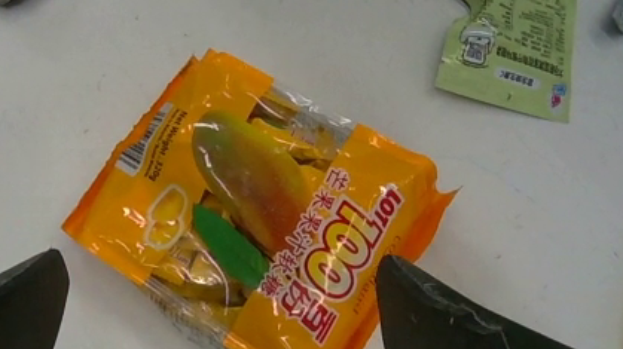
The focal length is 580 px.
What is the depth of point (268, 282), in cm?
27.2
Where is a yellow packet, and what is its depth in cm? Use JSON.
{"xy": [252, 207], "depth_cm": 28.6}
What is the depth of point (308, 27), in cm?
39.4
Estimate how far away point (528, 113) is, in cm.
36.5
